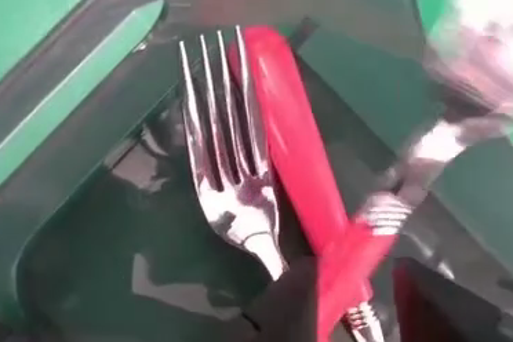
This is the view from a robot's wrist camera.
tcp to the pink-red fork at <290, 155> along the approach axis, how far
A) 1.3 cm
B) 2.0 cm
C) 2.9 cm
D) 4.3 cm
D
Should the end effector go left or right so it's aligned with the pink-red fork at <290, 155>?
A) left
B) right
A
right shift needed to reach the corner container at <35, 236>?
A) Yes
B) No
B
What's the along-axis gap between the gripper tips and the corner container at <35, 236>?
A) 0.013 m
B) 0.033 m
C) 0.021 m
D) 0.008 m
B
